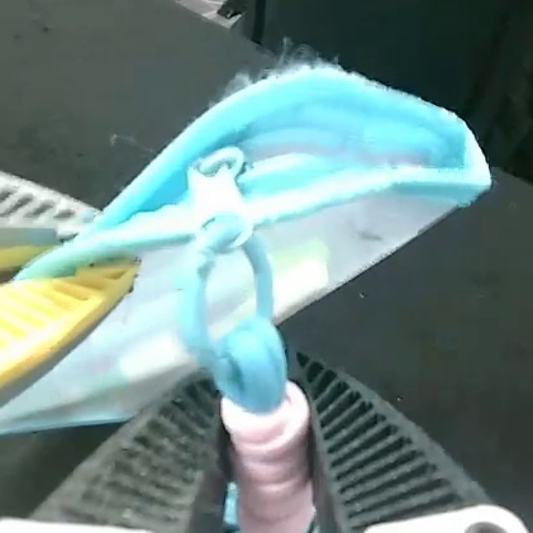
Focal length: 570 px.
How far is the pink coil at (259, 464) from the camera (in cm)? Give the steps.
True size ≈ 1.4 cm
Edges: (234, 469), (306, 457)
Apparent size = √((306 − 234)² + (469 − 457)²) = 73 px
Distance from the camera = focal length × true size ÷ apparent size = 570 × 1.4 ÷ 73 = 10.9 cm
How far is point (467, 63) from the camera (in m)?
0.642
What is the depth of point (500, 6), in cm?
59.0
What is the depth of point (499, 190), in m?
0.421
